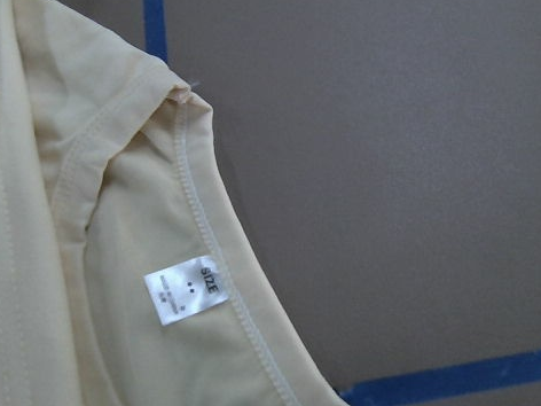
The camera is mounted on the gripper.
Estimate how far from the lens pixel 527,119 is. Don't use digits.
Twenty-one centimetres

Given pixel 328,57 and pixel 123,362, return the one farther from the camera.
Pixel 328,57

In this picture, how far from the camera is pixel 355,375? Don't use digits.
Eighteen centimetres

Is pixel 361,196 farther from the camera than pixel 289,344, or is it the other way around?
Pixel 361,196

